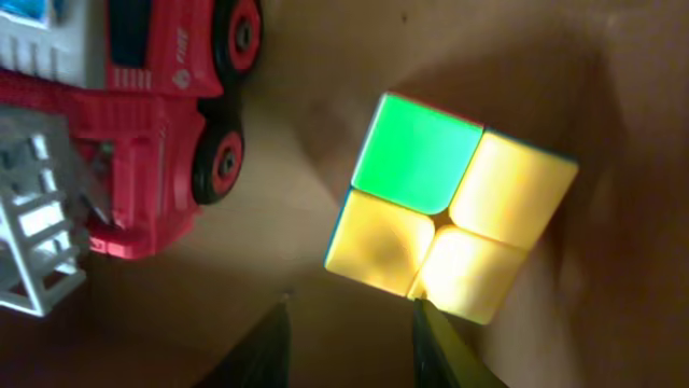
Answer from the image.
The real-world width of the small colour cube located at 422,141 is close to three centimetres.
